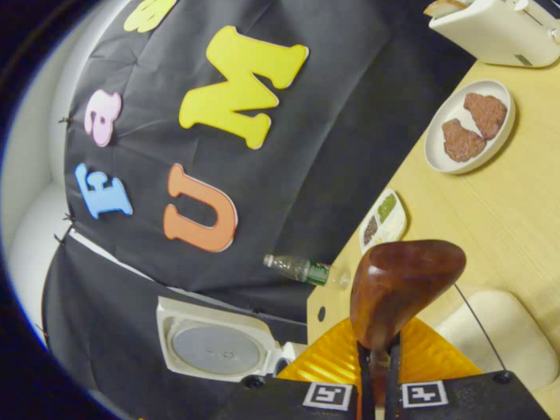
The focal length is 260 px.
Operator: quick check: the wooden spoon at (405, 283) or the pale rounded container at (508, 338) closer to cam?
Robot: The wooden spoon, it seems.
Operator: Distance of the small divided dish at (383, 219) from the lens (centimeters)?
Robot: It's roughly 51.2 centimeters from the lens.
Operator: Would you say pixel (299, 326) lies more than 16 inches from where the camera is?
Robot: Yes
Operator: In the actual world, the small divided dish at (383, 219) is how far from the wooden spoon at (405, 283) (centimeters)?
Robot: 48.4 centimeters or so.
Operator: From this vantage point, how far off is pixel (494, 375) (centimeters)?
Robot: It's roughly 4.3 centimeters from the lens.
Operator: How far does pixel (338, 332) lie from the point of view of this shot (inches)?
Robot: I'd say 4.5 inches.
